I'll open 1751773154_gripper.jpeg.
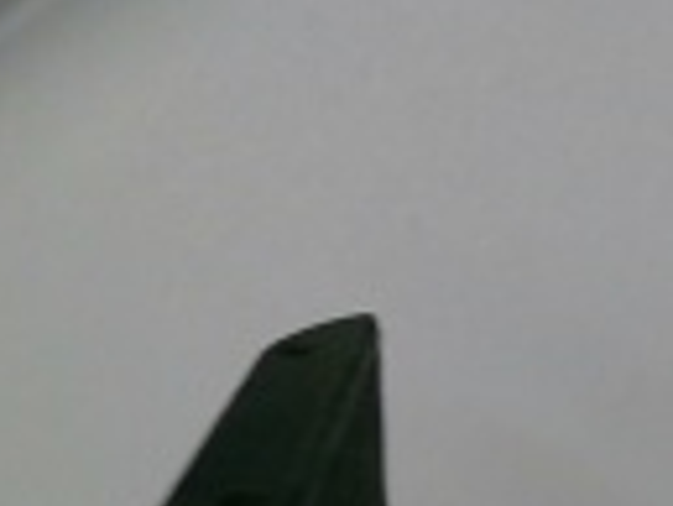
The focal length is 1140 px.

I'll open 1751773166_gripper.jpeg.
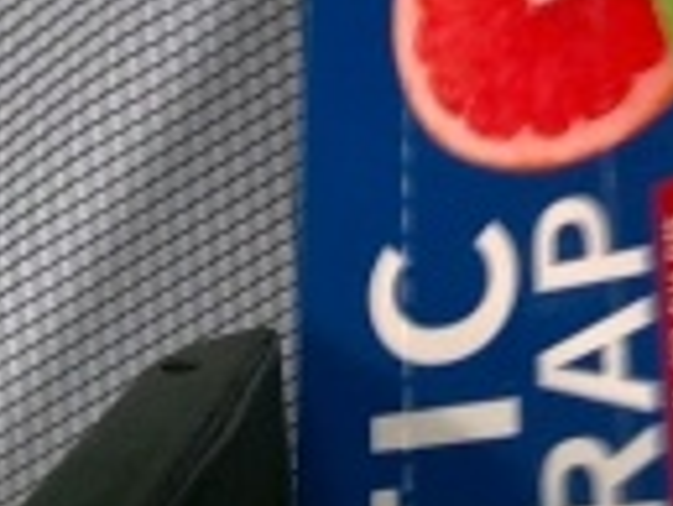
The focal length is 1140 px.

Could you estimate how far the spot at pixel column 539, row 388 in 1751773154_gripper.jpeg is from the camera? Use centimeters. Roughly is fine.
21
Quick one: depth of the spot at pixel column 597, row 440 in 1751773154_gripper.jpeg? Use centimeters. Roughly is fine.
20
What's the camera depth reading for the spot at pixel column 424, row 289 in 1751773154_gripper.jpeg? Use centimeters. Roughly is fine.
23
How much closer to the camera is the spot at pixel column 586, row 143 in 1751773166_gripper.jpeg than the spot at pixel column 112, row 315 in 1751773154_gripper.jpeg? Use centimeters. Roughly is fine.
16
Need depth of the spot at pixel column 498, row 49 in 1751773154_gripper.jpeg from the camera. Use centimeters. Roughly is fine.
26
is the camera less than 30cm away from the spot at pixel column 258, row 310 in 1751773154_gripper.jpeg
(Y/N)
Y
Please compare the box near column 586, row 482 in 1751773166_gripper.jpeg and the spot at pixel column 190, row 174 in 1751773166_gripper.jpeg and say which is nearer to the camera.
box near column 586, row 482 in 1751773166_gripper.jpeg
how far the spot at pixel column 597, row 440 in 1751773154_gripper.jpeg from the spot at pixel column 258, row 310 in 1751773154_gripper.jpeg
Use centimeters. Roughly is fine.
8
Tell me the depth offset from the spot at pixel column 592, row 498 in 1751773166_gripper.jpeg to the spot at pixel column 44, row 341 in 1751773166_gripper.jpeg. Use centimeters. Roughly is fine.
13
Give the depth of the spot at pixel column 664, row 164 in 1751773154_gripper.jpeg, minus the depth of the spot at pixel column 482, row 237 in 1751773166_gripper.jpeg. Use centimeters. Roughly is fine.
13
